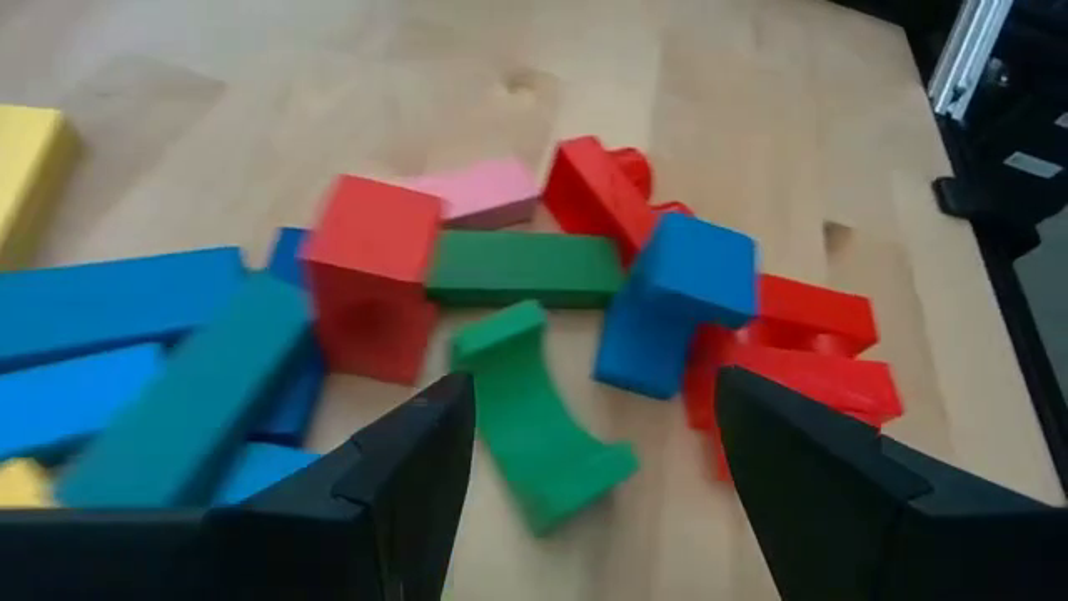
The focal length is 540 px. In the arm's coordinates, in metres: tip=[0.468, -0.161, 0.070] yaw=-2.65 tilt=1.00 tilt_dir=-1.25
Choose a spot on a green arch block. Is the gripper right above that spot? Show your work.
Green arch block: pixel (561, 468)
Going straight down, the gripper lands at: (527, 482)
Offset right in the picture ~ 0.007 m
Offset up in the picture ~ 0.002 m
Picture right, in the arm's axes = (cos(yaw), sin(yaw)) = (cos(-2.65), sin(-2.65)) = (-0.882, -0.472)
Picture up, in the arm's axes = (-sin(yaw), cos(yaw)) = (0.472, -0.882)
Move = offset right * picture right + offset up * picture up = 0.007 * (-0.882, -0.472) + 0.002 * (0.472, -0.882) = (-0.005, -0.005) m
Goal = tip + move = (0.468, -0.161) + (-0.005, -0.005) = (0.463, -0.166) m
Length of the move = sqrt((-0.005)**2 + (-0.005)**2) = 0.007 m
Lined up (within 0.02 m)? 0.007 < 0.02, so yes
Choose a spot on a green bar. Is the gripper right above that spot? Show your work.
Green bar: pixel (498, 267)
Going straight down, the gripper lands at: (527, 482)
Offset right in the picture ~ -0.012 m
Offset up in the picture ~ 0.075 m
Picture right, in the arm's axes = (cos(yaw), sin(yaw)) = (cos(-2.65), sin(-2.65)) = (-0.882, -0.472)
Picture up, in the arm's axes = (-sin(yaw), cos(yaw)) = (0.472, -0.882)
Move = offset right * picture right + offset up * picture up = -0.012 * (-0.882, -0.472) + 0.075 * (0.472, -0.882) = (0.046, -0.060) m
Goal = tip + move = (0.468, -0.161) + (0.046, -0.060) = (0.514, -0.221) m
Length of the move = sqrt(0.046**2 + (-0.060)**2) = 0.076 m
Lined up (within 0.02 m)? 0.076 >= 0.02, so no
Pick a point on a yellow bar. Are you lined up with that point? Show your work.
Yellow bar: pixel (39, 141)
Going straight down, the gripper lands at: (527, 482)
Offset right in the picture ~ -0.169 m
Offset up in the picture ~ 0.101 m
Picture right, in the arm's axes = (cos(yaw), sin(yaw)) = (cos(-2.65), sin(-2.65)) = (-0.882, -0.472)
Picture up, in the arm's axes = (-sin(yaw), cos(yaw)) = (0.472, -0.882)
Move = offset right * picture right + offset up * picture up = -0.169 * (-0.882, -0.472) + 0.101 * (0.472, -0.882) = (0.197, -0.009) m
Goal = tip + move = (0.468, -0.161) + (0.197, -0.009) = (0.665, -0.170) m
Length of the move = sqrt(0.197**2 + (-0.009)**2) = 0.197 m
Lined up (within 0.02 m)? 0.197 >= 0.02, so no
